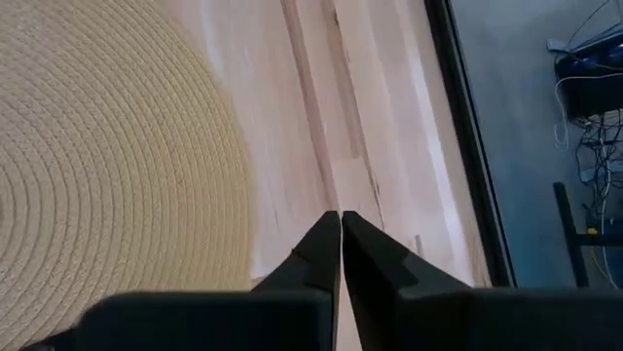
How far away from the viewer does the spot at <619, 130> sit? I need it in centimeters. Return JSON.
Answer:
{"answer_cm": 204.3}
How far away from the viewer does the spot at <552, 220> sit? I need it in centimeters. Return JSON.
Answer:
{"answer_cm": 202.0}
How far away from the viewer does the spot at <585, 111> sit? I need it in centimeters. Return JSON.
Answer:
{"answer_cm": 206.8}
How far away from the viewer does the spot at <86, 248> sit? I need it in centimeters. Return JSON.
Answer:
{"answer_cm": 16.8}
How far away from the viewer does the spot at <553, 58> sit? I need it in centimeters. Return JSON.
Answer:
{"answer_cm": 233.6}
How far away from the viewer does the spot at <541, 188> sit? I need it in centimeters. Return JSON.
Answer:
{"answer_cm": 199.6}
